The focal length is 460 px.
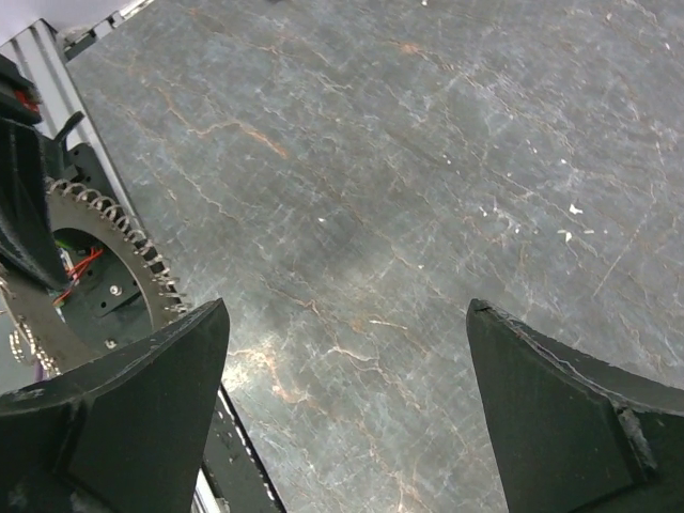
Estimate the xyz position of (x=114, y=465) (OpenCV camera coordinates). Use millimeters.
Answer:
(-39, 36, 79)

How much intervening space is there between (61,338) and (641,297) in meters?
0.402

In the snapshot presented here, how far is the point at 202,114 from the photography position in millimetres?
507

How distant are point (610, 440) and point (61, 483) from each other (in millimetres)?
80

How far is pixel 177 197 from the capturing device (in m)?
0.489

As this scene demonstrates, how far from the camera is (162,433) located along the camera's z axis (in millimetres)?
99

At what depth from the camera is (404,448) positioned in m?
0.379

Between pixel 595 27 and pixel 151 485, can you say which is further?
pixel 595 27

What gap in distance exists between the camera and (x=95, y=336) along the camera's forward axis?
46.3 centimetres

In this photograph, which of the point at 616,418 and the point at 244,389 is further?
the point at 244,389

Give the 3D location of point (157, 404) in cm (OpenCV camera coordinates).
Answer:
(-3.8, 3.1, 9.6)

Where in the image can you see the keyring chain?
(120, 230)

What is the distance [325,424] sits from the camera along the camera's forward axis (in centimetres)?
39.8

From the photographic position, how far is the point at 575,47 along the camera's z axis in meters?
0.430

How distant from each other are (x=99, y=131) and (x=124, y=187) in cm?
8.2

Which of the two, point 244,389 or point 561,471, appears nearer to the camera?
point 561,471

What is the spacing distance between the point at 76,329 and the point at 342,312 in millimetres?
275

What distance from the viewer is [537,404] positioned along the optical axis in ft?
0.307
